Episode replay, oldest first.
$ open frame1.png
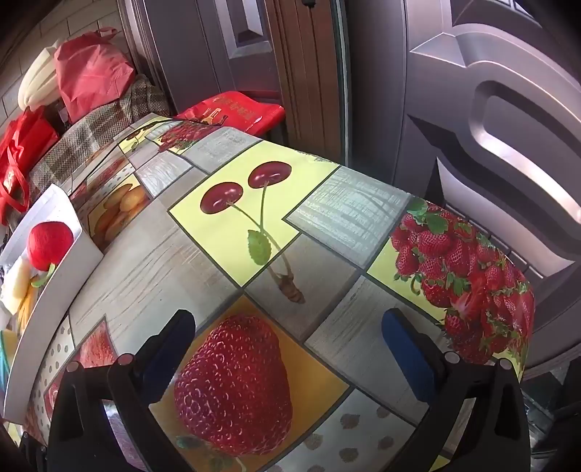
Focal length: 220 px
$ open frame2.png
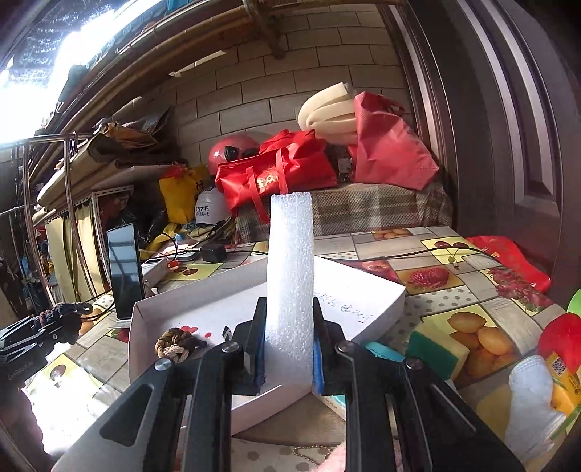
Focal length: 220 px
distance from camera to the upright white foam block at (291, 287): 10.1 centimetres
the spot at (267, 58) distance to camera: 84.8 centimetres
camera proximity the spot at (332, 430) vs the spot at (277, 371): the spot at (277, 371)
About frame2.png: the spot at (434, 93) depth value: 52.7 centimetres
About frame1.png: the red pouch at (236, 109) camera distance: 55.5 centimetres
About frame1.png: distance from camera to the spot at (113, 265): 16.3 centimetres
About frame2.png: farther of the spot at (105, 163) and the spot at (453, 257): the spot at (105, 163)
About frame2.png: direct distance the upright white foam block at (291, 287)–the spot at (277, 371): 3.9 centimetres
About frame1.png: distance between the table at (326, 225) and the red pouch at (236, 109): 58.8 centimetres
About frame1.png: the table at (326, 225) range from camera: 14.8 centimetres
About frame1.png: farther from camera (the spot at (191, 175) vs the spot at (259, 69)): the spot at (259, 69)
